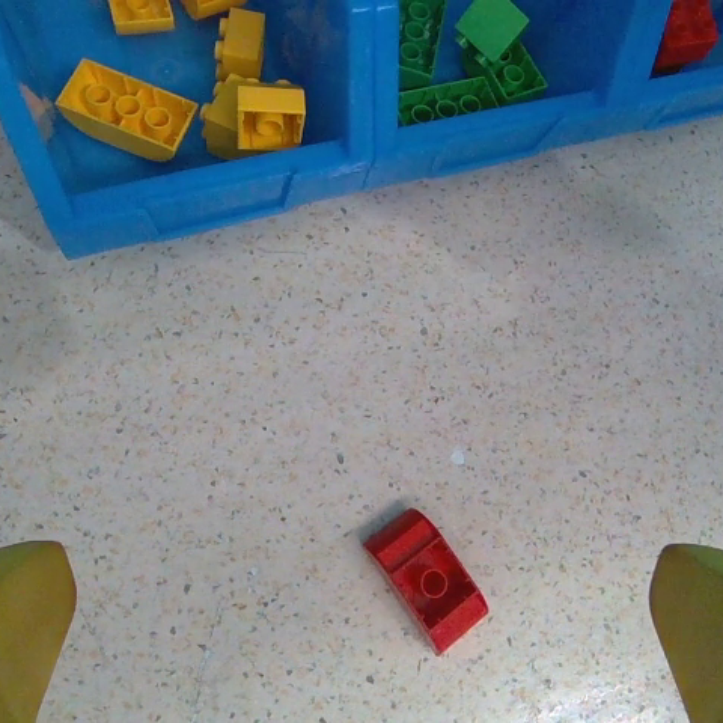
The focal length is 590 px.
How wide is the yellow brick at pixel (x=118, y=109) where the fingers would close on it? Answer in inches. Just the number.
1.4
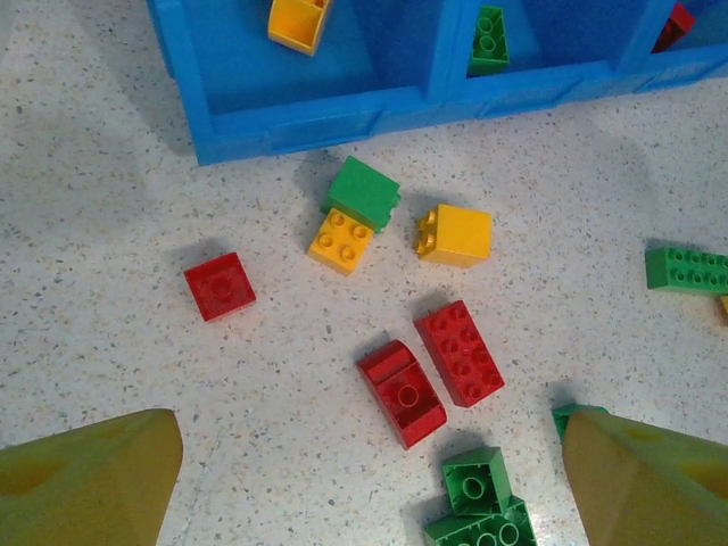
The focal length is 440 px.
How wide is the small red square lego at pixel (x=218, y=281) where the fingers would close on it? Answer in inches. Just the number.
1.2
